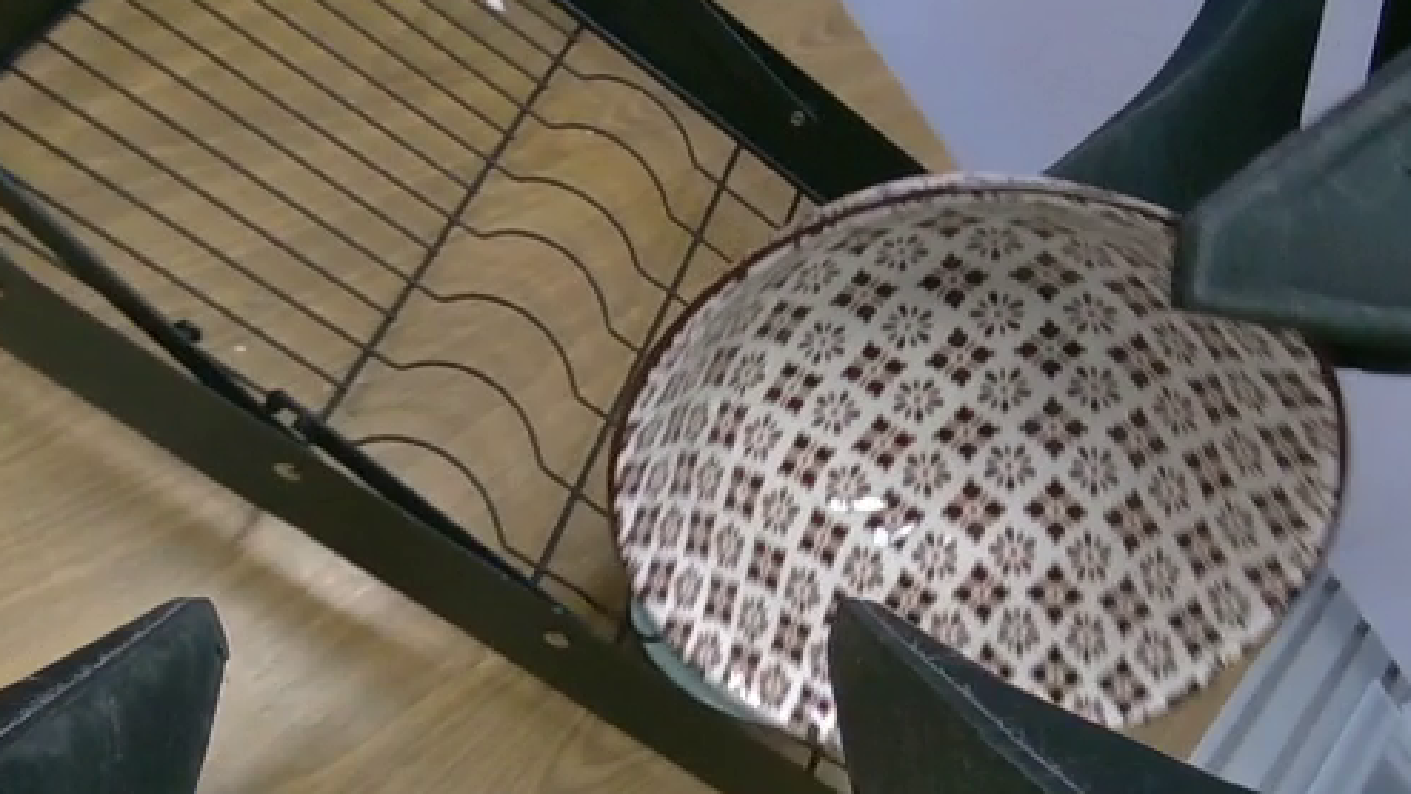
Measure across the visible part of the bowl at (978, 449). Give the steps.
Actual span ≈ 11.8 cm
Edges: (612, 492), (1343, 423)
Apparent span = sqrt((1343 - 612)^2 + (492 - 423)^2) = 734 px
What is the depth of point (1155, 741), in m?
0.533
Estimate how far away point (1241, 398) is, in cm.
18.7
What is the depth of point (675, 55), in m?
0.494
